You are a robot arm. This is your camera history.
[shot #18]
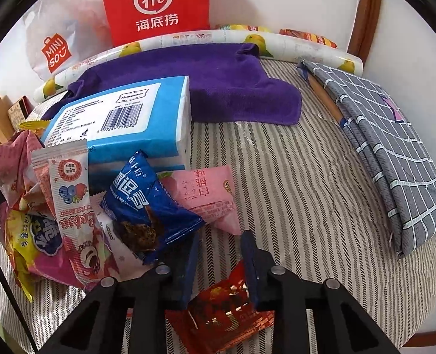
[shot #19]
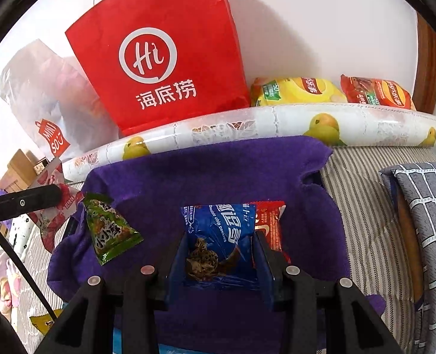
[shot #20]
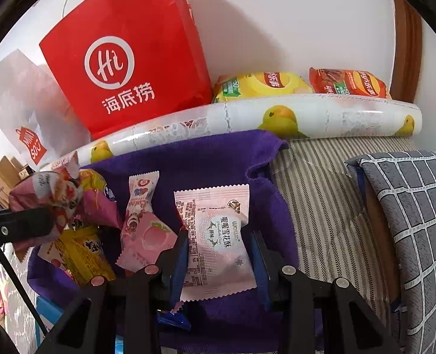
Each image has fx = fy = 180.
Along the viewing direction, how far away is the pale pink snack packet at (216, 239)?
104 mm

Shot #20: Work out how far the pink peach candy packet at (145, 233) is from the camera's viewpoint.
134 mm

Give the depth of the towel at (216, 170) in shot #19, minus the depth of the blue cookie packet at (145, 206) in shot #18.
121 mm

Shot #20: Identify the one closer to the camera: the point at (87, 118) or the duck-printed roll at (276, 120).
the duck-printed roll at (276, 120)

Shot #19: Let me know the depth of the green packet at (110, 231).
175 mm

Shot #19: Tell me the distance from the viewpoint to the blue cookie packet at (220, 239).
108 mm

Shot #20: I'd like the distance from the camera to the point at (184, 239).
103 mm

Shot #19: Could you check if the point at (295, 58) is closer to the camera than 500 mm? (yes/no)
yes

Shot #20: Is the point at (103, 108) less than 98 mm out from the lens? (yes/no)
no

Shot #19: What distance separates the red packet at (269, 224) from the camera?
148 mm

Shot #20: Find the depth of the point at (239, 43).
273 mm

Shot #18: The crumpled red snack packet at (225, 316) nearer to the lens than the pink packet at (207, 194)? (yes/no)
yes

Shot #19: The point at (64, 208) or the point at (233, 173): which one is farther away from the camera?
the point at (233, 173)

